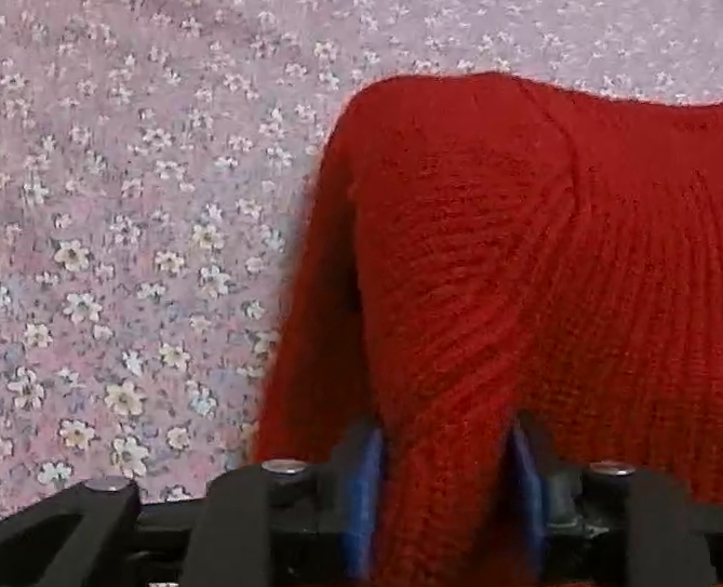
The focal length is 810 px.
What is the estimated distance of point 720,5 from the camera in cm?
54.6

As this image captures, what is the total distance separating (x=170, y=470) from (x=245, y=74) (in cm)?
19.3

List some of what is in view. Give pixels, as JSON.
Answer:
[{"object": "red knit garment", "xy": [668, 299]}]

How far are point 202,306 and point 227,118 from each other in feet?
0.325

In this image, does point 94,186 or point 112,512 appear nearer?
point 112,512

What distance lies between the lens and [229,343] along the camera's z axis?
0.242m

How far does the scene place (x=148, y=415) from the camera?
0.218m

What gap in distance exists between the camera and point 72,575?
7.7cm

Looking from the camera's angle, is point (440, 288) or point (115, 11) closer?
point (440, 288)

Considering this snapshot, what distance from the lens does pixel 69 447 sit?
0.205m

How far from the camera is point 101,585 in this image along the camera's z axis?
0.080m

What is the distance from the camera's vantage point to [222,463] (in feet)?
0.706

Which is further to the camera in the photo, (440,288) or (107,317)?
(107,317)

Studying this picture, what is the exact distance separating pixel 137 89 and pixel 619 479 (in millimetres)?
270

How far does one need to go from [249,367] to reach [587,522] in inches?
5.97

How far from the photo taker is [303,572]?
97 millimetres

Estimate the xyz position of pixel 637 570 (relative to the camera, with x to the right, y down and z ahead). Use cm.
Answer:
(2.8, 2.9, 7.7)

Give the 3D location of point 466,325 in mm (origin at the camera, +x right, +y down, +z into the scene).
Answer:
(21, 6, 158)
